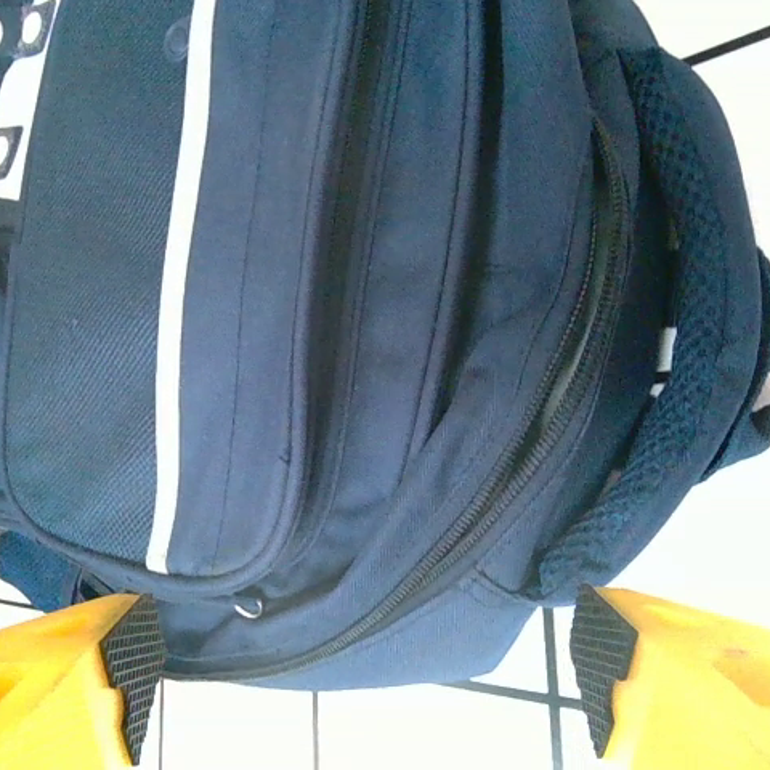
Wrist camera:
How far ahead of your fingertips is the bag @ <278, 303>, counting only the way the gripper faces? 11.0 cm.
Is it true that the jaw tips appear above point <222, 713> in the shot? Yep.
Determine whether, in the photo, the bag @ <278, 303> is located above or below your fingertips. Above.
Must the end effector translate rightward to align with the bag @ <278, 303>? Nope.
